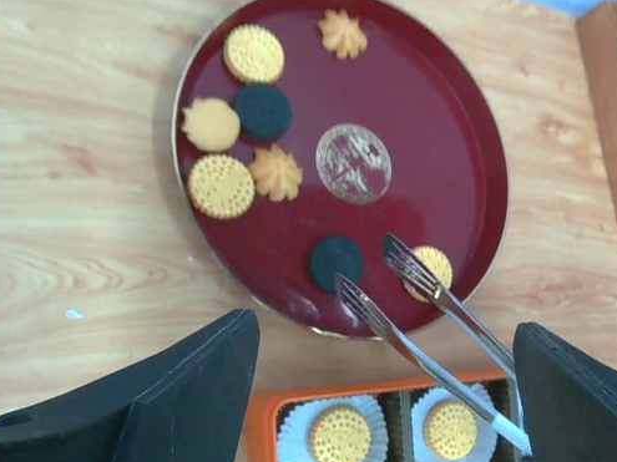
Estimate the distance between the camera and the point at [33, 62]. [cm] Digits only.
40.1
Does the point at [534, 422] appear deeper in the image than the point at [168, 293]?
No
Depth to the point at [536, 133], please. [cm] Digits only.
55.6
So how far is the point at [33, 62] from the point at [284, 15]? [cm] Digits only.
19.3
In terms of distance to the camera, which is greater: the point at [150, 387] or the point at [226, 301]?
point at [226, 301]
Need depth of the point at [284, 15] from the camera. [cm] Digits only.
47.0
